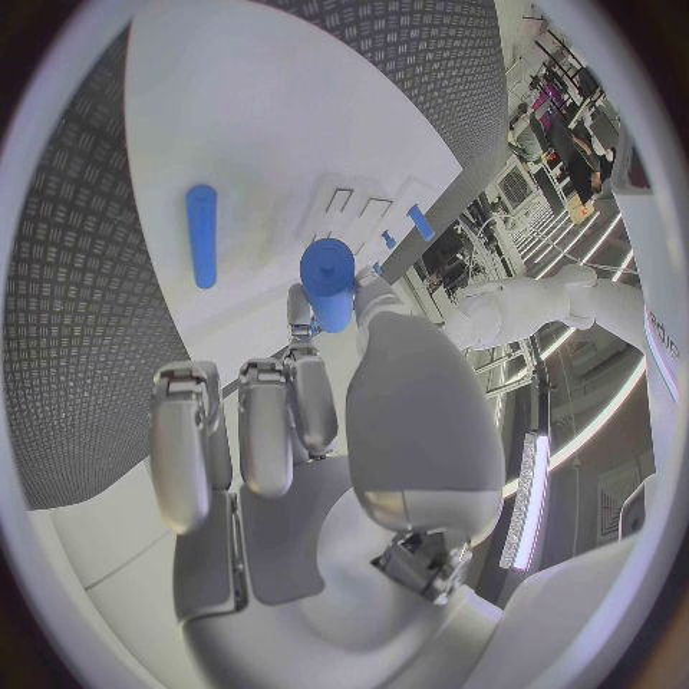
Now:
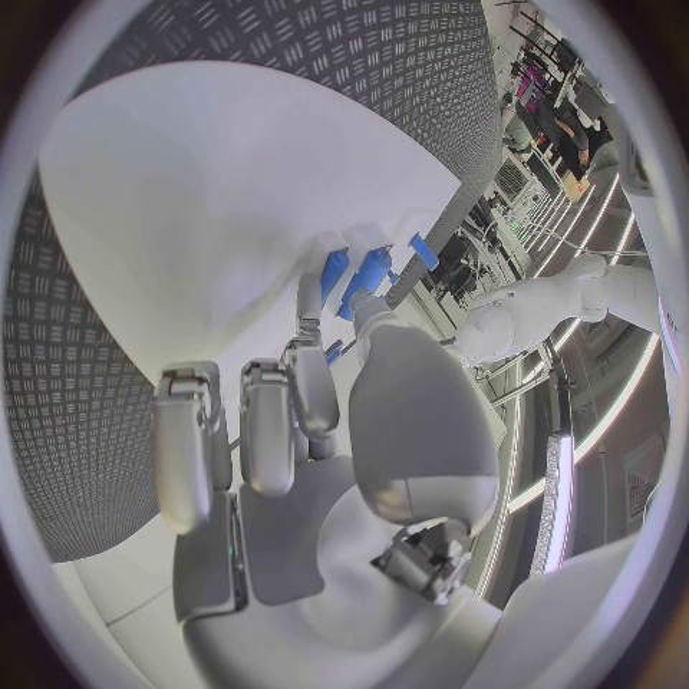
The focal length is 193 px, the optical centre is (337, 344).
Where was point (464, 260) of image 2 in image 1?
[460, 255]
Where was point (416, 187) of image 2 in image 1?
[418, 158]
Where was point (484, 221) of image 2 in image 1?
[483, 219]
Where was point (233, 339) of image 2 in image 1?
[236, 258]
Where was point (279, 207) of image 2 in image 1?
[298, 137]
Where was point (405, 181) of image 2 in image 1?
[408, 149]
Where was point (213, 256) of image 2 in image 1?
[237, 163]
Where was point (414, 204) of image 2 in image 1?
[414, 174]
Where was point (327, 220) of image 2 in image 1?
[336, 163]
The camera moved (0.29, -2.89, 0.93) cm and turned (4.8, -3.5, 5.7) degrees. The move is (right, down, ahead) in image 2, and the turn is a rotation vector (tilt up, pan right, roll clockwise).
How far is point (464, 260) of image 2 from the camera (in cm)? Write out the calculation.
Match in image 1: (460, 255)
Lens distortion: too large to triangulate
Depth by eye ~ 159.1 cm
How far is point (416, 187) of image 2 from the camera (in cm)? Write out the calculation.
Match in image 1: (418, 158)
Lens distortion: too large to triangulate
Depth by eye ~ 15.4 cm
